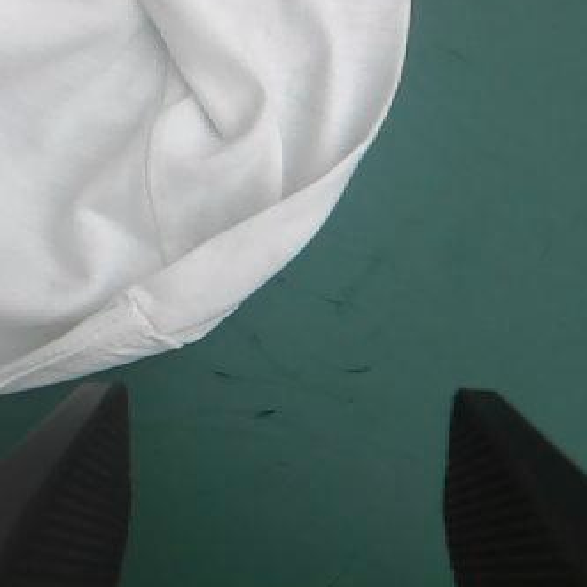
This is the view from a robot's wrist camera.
Input: Does the ray from the fingers go within 2.8 cm of the white T-shirt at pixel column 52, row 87? Write 1 for yes and 0 for no.
Output: 0
